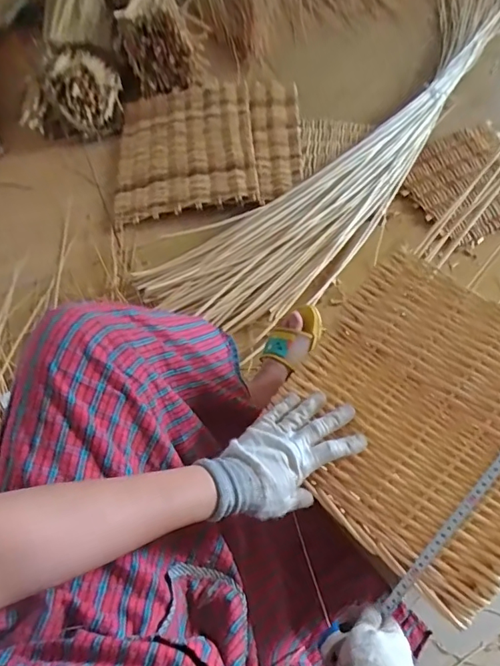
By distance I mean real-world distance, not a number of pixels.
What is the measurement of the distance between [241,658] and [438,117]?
1.268 meters

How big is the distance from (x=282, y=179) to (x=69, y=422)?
2.982 feet

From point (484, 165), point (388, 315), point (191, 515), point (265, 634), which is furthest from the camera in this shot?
point (484, 165)

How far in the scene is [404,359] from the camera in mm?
554

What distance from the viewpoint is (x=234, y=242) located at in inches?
42.92

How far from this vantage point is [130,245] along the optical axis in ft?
3.763

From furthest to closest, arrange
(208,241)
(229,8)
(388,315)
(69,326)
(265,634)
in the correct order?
(229,8) > (208,241) > (265,634) > (388,315) > (69,326)

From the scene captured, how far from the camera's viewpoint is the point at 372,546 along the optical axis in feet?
1.691

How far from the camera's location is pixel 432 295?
559mm

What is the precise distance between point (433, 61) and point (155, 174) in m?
0.831

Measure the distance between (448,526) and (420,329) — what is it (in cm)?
22.2

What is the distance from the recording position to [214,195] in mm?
1167

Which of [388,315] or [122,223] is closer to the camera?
[388,315]

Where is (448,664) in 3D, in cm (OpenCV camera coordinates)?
(30.9, 51.4, 67.8)

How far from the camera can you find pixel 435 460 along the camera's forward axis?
51.5 centimetres

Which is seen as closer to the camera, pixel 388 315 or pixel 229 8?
pixel 388 315

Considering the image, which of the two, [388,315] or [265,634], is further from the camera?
[265,634]

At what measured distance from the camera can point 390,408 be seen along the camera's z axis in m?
0.551

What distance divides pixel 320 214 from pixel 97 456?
79.8 centimetres

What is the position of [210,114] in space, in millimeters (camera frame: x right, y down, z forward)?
(-98, -556, 1303)

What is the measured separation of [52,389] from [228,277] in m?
0.613

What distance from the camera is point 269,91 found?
136.4 centimetres

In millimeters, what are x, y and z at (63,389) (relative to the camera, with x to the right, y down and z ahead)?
(-183, 57, 479)
